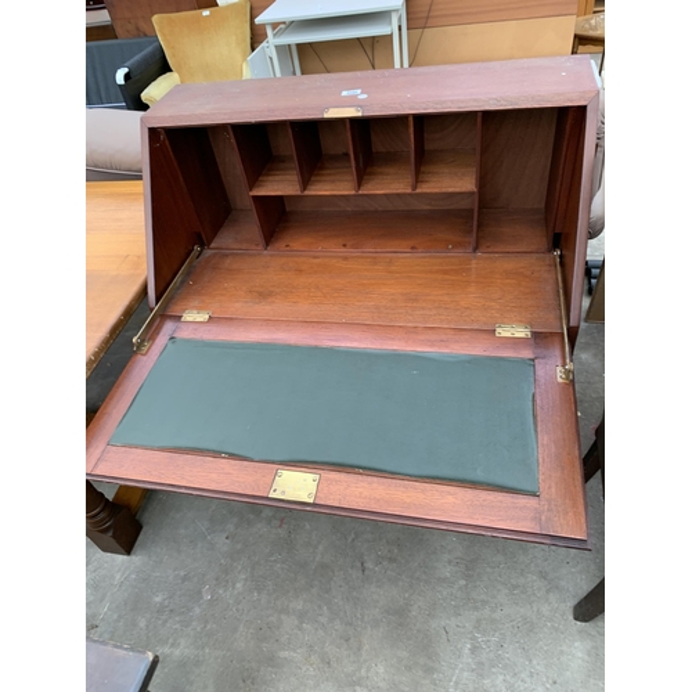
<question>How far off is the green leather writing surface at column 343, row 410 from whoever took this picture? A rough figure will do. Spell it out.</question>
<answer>one hundred eleven centimetres</answer>
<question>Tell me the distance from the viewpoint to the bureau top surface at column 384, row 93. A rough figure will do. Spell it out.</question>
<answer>one hundred seventeen centimetres</answer>
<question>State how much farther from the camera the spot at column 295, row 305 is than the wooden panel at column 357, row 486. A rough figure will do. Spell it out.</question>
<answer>twenty-nine centimetres</answer>
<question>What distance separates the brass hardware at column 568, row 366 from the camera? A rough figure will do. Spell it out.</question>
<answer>one hundred nine centimetres</answer>
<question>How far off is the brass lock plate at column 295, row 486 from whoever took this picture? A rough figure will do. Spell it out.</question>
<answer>one hundred four centimetres</answer>
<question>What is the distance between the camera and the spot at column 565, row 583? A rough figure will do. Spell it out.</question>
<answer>one hundred thirty-eight centimetres</answer>
